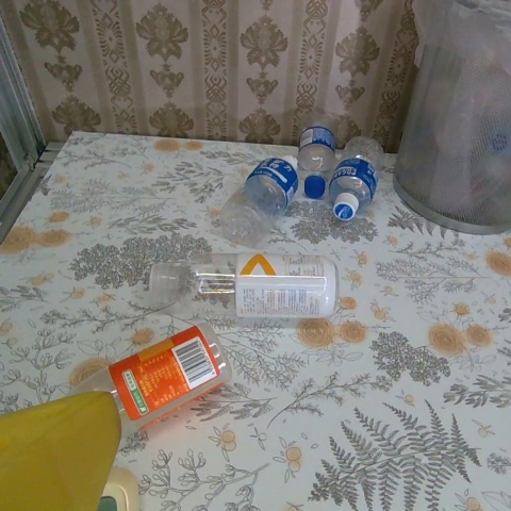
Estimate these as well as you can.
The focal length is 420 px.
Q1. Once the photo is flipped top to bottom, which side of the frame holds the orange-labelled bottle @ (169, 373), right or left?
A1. left

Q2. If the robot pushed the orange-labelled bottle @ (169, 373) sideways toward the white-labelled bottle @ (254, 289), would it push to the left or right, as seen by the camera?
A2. right

